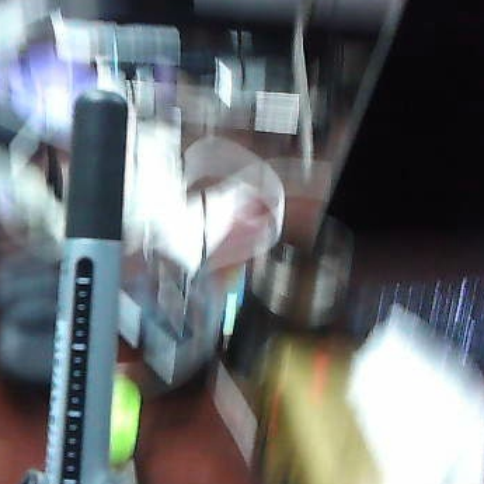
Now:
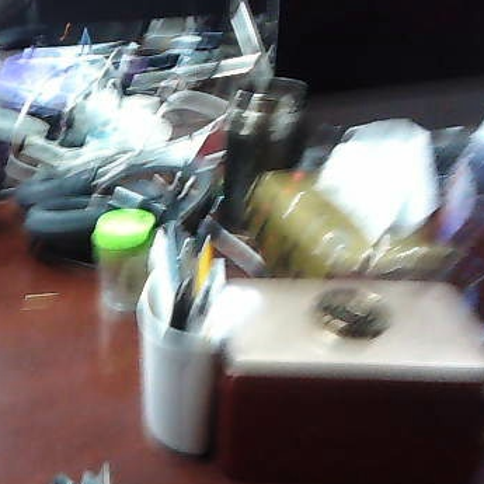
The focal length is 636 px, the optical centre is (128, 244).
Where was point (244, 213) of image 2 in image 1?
[252, 365]
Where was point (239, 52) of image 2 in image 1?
[287, 87]
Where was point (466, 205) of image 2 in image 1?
out of view
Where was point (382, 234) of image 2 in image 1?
out of view
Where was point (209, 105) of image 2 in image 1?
[237, 156]
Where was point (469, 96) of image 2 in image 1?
out of view
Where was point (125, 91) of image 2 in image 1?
[147, 115]
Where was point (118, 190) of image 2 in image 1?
hidden
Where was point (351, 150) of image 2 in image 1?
[393, 350]
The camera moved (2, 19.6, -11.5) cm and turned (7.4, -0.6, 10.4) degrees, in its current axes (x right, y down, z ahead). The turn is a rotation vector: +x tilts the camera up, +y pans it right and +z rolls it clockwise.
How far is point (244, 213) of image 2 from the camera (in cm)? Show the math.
Same point in image 1: (252, 365)
Lens distortion: small
Corrected for the turn = (252, 365) rotated by (-7.4, 0.6, -10.4) degrees = (291, 426)
Disparity in y = 426 - 213 = 213 px
Pixels from centre = 426 - 244 = 182 px
Depth = (focal length * move down - pixels from centre * move ahead) / disparity = (636 * 19.6 - 182 * (-11.5)) / 213 = (12465.6 - (-2093)) / 213 = 14558.6 / 213 = 68.4 cm
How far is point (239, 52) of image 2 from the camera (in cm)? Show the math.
Same point in image 1: (287, 87)
Lens distortion: small
Corrected for the turn = (287, 87) rotated by (-7.4, 0.6, -10.4) degrees = (267, 145)
Disparity in y = 145 - 52 = 93 px
Pixels from centre = 145 - 244 = -99 px
Depth = (focal length * move down - pixels from centre * move ahead) / disparity = (636 * 19.6 - (-99) * (-11.5)) / 93 = (12465.6 - 1138.5) / 93 = 11327.1 / 93 = 121.8 cm
